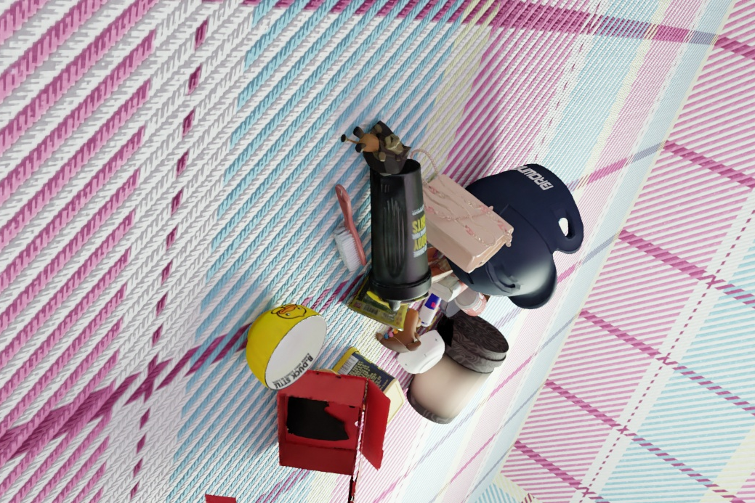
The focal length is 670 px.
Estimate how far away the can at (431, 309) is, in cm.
136.8
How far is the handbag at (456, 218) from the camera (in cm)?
103.7
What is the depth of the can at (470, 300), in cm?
138.2
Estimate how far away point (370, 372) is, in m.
1.17
